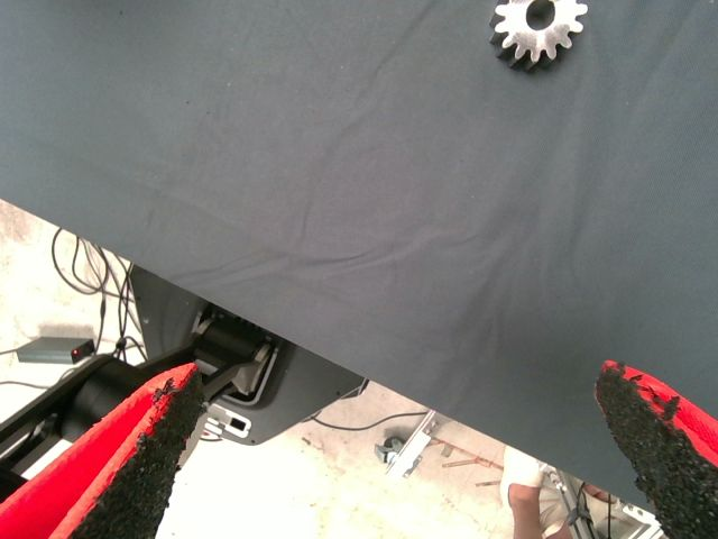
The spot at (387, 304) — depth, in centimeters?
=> 33.6
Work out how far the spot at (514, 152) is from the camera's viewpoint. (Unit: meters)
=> 0.297
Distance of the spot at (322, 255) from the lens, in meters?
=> 0.333
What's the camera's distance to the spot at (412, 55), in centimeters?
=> 28.9
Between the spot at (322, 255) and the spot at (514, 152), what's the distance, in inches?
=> 6.2
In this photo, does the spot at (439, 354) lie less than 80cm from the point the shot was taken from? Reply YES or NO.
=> YES
